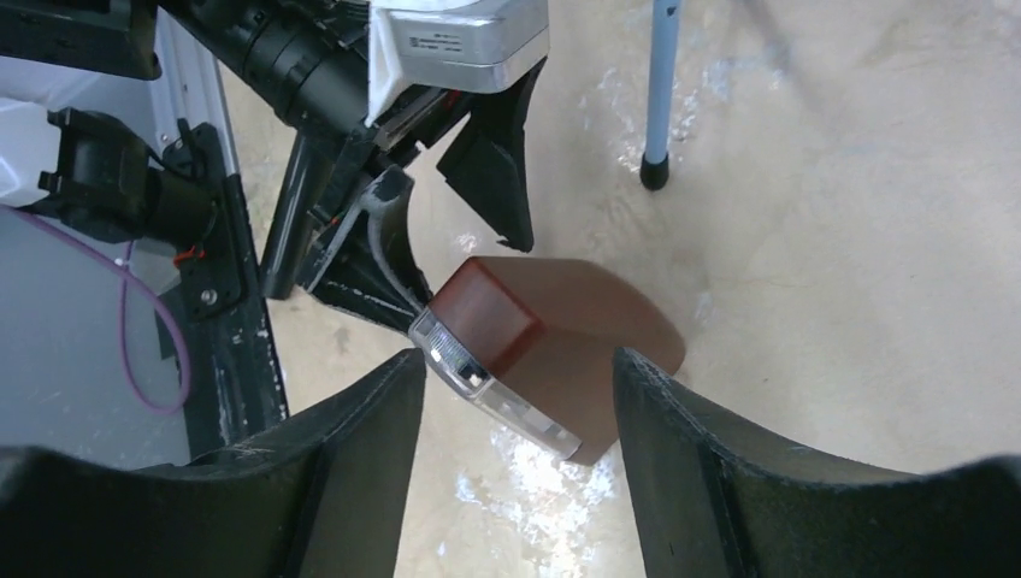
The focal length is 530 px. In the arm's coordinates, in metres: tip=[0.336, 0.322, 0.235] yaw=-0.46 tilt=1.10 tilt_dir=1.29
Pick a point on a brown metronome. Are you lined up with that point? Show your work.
Brown metronome: at (523, 325)
Where the gripper would land if it went straight down: (589, 405)
Offset right in the image ≈ -0.004 m
Offset up in the image ≈ 0.022 m
Image right, in the arm's axes = (cos(yaw), sin(yaw)) = (cos(-0.46), sin(-0.46)) = (0.896, -0.444)
Image up, in the arm's axes = (-sin(yaw), cos(yaw)) = (0.444, 0.896)
Move = offset right · image right + offset up · image up = -0.004 · (0.896, -0.444) + 0.022 · (0.444, 0.896) = (0.006, 0.021) m
Goal = tip + move = (0.336, 0.322) + (0.006, 0.021) = (0.342, 0.343) m
Length of the move = √(0.006² + 0.021²) = 0.022 m
Lined up (within 0.02 m)? 0.022 ≥ 0.02, so no
